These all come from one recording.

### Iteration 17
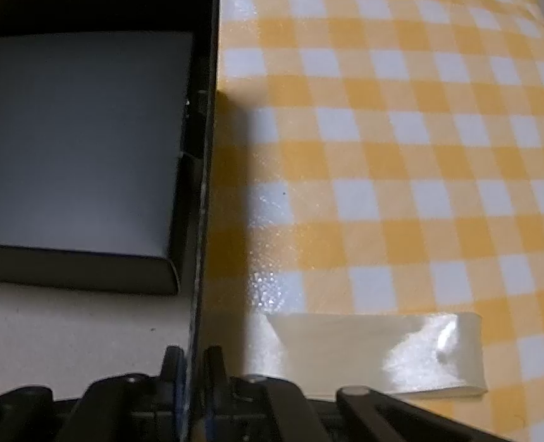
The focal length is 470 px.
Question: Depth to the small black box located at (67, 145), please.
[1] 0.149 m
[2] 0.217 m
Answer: [1]

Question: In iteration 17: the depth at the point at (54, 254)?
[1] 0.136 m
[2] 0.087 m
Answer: [1]

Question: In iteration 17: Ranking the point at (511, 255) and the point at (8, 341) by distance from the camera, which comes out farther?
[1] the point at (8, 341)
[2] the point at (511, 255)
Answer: [2]


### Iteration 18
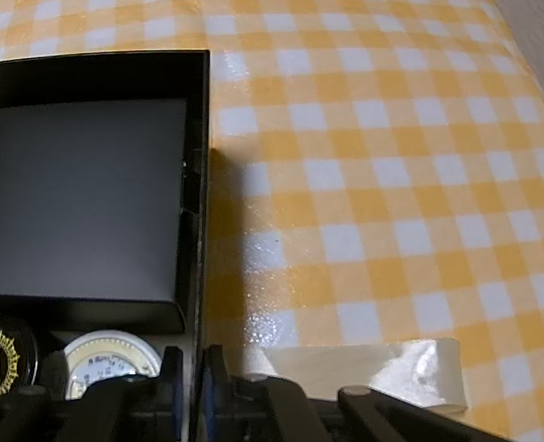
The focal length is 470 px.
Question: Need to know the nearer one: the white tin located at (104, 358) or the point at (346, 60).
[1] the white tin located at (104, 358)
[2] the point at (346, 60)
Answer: [1]

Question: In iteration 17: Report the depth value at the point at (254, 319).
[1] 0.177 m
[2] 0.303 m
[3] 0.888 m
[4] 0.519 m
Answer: [1]

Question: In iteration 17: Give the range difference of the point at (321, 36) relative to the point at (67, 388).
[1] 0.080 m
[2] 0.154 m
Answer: [1]

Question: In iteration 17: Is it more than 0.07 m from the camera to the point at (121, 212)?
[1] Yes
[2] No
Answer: [1]

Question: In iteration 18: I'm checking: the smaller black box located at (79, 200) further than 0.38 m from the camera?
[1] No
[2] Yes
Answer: [1]

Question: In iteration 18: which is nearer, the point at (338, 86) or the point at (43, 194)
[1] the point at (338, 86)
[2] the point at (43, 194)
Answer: [2]

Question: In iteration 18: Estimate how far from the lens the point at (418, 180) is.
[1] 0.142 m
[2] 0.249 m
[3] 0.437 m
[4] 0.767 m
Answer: [2]

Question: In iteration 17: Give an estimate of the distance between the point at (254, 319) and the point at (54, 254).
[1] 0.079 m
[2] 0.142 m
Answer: [1]

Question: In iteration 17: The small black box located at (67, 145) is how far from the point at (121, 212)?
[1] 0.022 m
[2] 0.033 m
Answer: [2]

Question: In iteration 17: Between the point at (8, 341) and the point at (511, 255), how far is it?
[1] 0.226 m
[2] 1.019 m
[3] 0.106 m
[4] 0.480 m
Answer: [1]

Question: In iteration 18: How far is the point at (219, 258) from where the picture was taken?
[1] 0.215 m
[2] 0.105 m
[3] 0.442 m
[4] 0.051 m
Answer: [1]

